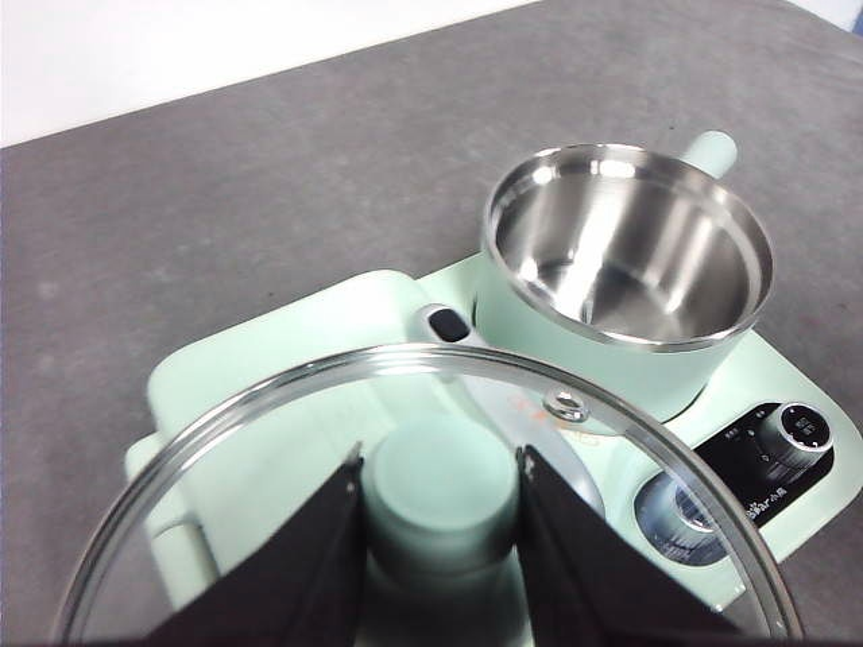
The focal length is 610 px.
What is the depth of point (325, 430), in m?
0.209
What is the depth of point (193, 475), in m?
0.155
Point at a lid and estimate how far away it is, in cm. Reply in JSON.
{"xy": [384, 450], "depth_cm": 10.7}
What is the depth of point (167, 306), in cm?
46.4
